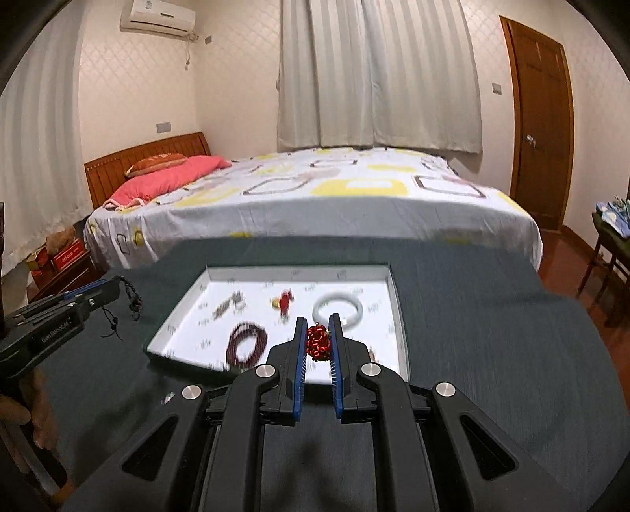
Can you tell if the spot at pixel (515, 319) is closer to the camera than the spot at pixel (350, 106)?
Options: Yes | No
Yes
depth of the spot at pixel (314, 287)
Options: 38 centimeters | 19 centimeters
38 centimeters
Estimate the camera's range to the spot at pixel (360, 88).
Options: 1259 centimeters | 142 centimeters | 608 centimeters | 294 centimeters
142 centimeters
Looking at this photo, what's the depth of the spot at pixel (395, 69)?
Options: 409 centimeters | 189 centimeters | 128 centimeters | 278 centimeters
128 centimeters
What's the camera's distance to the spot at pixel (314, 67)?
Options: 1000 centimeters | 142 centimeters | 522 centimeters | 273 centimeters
142 centimeters
